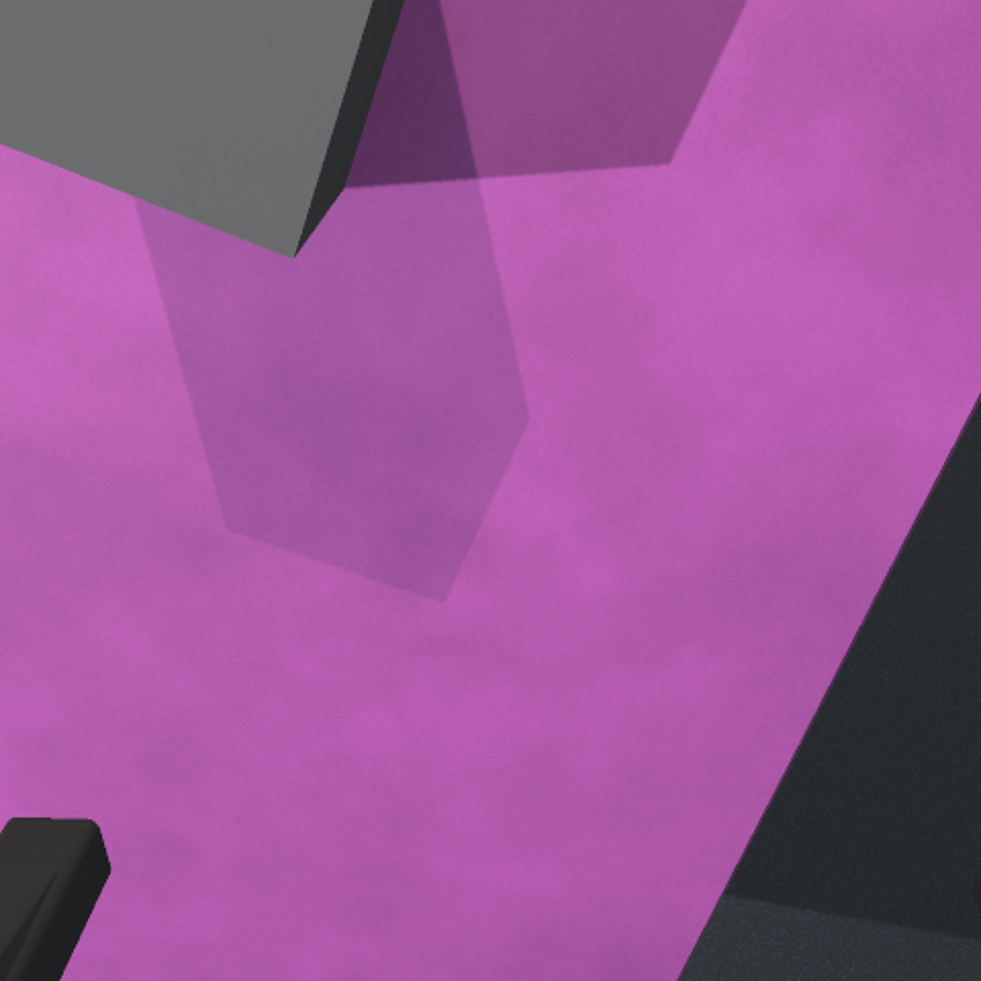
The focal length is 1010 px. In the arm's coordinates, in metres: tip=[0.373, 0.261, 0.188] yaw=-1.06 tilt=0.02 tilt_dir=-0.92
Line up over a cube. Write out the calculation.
Cube: at (195, 101)
Where the gripper would land: (538, 409)
Error right in the image ≈ -0.048 m
Error up in the image ≈ 0.067 m
Image right, in the arm's axes = (cos(yaw), sin(yaw)) = (cos(-1.06), sin(-1.06)) = (0.489, -0.872)
Image up, in the arm's axes = (-sin(yaw), cos(yaw)) = (0.872, 0.489)
Move = error right × image right + error up × image up = -0.048 × (0.489, -0.872) + 0.067 × (0.872, 0.489) = (0.035, 0.075) m
New position = tip + move = (0.373, 0.261) + (0.035, 0.075) = (0.408, 0.336) m
Length of the move = √(0.035² + 0.075²) = 0.083 m
Lined up already (within 0.02 m)? 0.083 ≥ 0.02, so no
